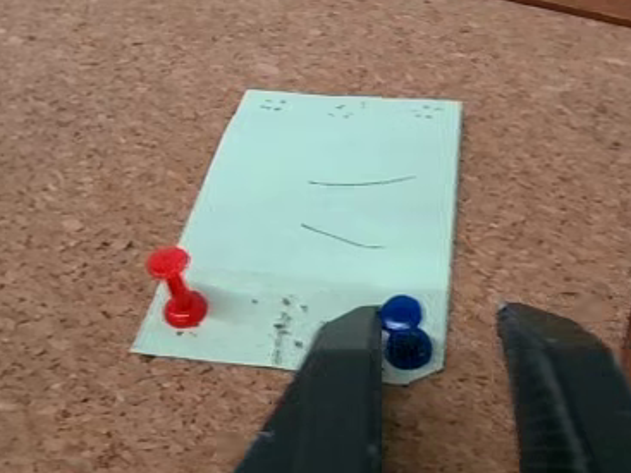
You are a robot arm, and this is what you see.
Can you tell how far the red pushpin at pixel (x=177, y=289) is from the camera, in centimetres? 11.0 centimetres.
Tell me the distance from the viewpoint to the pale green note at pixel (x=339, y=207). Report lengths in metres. 0.133 metres.
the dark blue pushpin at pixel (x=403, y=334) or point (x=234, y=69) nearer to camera The dark blue pushpin at pixel (x=403, y=334).
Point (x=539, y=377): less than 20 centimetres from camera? Yes.
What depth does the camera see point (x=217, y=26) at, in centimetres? 18.4 centimetres.
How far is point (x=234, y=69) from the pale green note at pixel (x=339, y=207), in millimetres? 56 millimetres.
